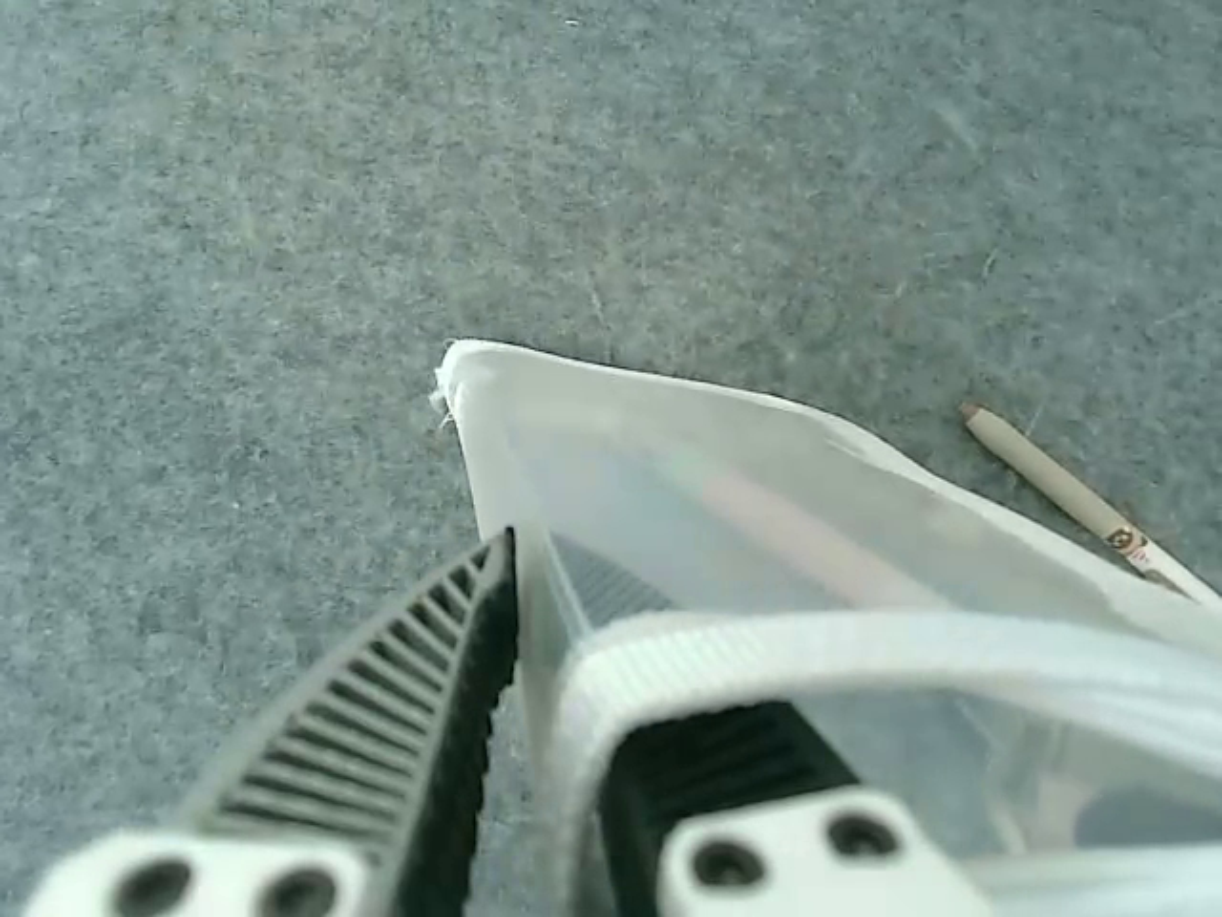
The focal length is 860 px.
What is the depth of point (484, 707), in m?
0.108
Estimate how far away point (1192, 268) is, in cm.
30.2
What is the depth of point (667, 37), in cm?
30.7
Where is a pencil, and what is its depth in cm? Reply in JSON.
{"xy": [1070, 501], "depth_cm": 28.6}
